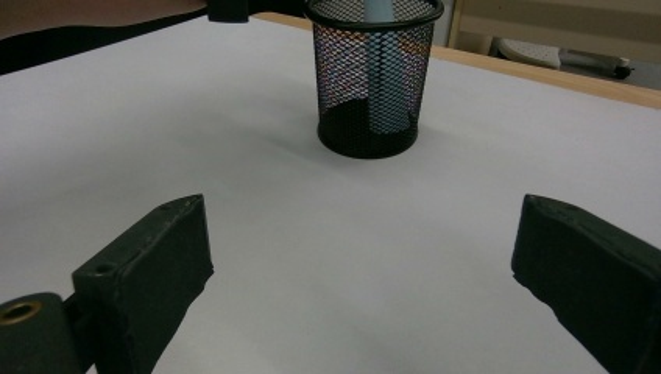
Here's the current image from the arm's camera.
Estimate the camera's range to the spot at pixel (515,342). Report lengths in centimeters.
15.2
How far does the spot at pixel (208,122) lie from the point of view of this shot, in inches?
12.1
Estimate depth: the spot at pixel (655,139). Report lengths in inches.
10.3
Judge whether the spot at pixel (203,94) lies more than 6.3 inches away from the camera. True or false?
true
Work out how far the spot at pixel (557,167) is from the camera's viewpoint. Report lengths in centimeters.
24.3
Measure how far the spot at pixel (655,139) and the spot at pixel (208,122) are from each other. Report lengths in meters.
0.367
